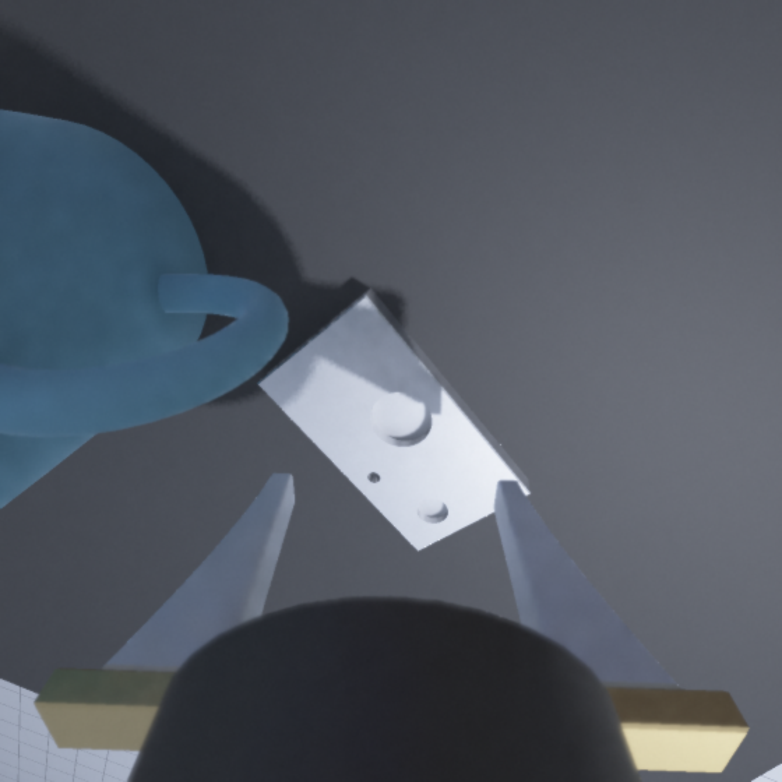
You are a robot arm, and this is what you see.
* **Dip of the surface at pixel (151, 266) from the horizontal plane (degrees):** 87
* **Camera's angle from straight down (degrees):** 27
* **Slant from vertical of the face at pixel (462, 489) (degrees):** 90
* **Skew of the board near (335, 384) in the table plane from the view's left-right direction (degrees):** 50
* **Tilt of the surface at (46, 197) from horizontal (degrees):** 89
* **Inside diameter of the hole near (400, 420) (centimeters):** 2
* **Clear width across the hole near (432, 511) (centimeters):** 1
